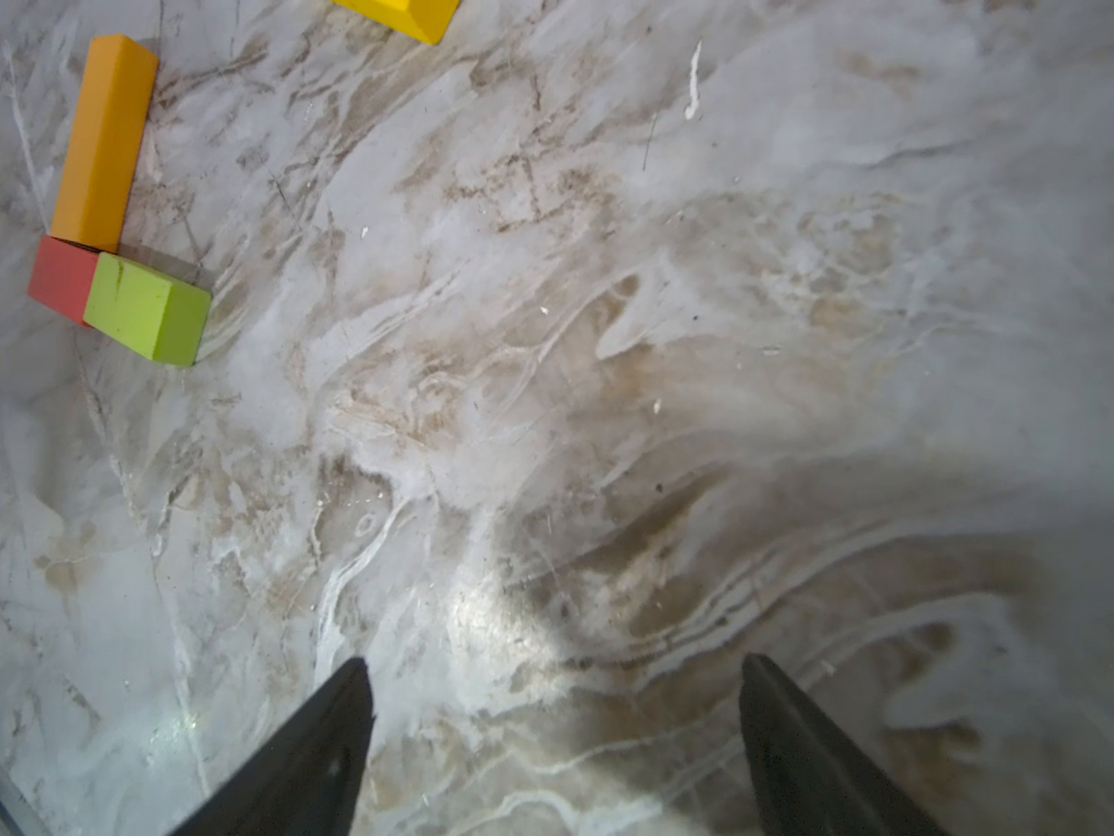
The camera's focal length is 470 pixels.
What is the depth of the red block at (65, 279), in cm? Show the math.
Actual size ~ 3.0 cm
Endpoints: (57, 311), (74, 245)
Size in the image = sqrt((74 - 57)**2 + (311 - 245)**2) = 68 px
Depth = focal length * actual size / size in the image = 470 * 3.0 / 68 = 20.7 cm
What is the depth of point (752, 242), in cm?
10.9
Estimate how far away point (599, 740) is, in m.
0.114
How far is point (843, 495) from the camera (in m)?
0.098
